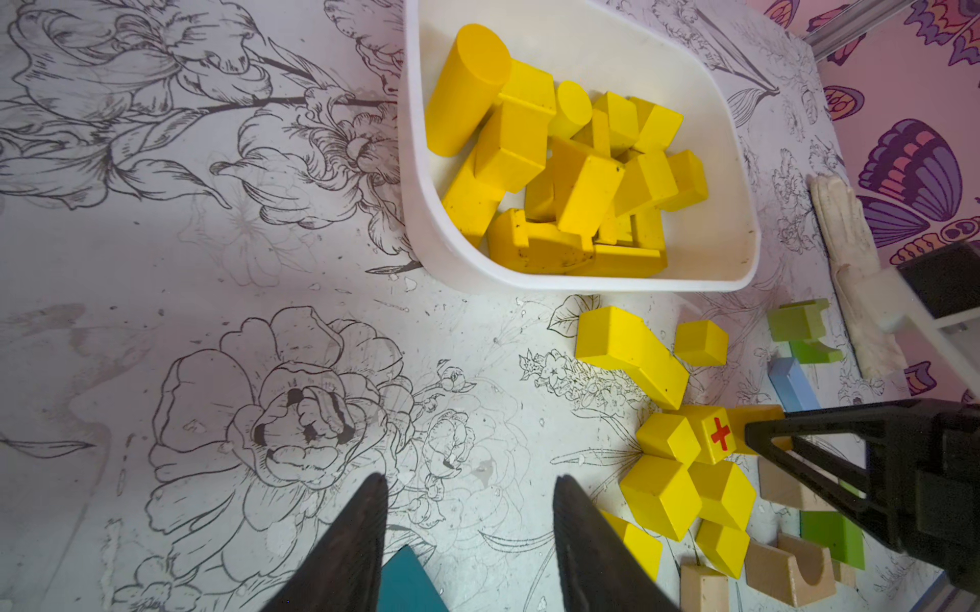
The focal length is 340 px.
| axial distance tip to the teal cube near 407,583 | 2.3 centimeters |
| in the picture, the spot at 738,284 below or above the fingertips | above |
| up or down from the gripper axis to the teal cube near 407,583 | down |
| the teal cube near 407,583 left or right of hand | left |
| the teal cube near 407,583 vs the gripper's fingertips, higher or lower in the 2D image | lower |
